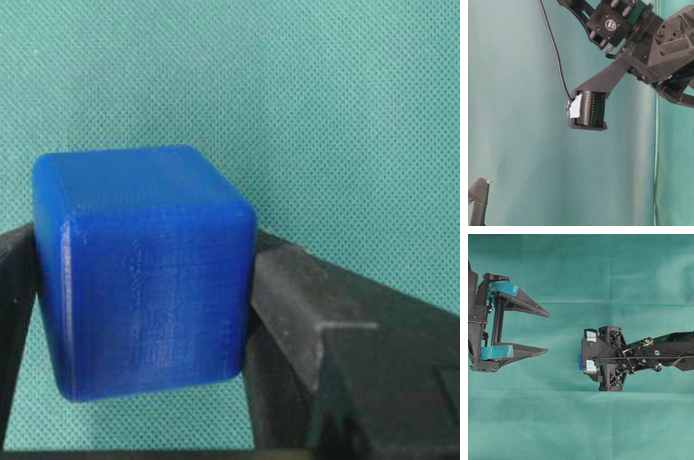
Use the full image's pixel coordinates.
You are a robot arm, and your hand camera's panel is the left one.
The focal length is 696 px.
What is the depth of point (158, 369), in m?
0.134
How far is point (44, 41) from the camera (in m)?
0.192
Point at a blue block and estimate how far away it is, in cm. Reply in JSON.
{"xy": [141, 269], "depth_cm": 12.7}
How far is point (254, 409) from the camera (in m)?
0.123
